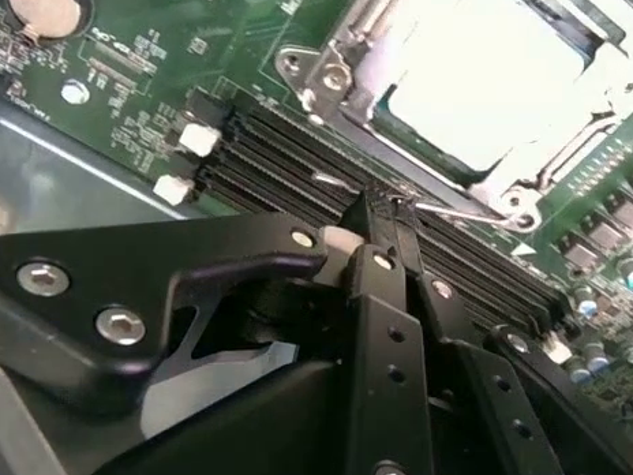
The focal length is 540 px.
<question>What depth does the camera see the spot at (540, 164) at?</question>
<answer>16.4 centimetres</answer>
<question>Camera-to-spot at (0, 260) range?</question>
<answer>7.1 centimetres</answer>
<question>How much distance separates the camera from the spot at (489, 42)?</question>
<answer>14.4 centimetres</answer>
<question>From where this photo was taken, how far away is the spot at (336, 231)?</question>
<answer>13.0 centimetres</answer>
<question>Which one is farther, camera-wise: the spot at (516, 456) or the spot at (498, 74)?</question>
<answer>the spot at (498, 74)</answer>
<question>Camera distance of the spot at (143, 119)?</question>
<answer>17.6 centimetres</answer>
